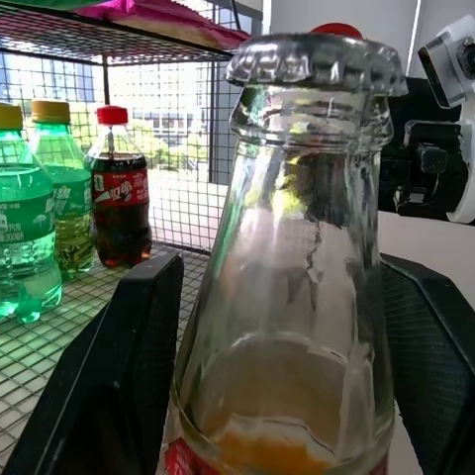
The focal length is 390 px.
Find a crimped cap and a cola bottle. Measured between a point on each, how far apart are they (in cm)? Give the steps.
Crimped cap: pixel (309, 59), depth ≈ 6.6 cm
Cola bottle: pixel (117, 162), depth ≈ 36.6 cm
Gap across the image ≈ 13.4 cm
Depth gap = 36.6 − 6.6 = 30.0 cm
Straight-line distance = √(gap across the image² + depth gap²) = √(13.4² + 30.0²) = 32.9 cm
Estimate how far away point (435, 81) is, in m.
0.201
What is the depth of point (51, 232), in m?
0.299
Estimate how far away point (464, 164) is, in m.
0.205
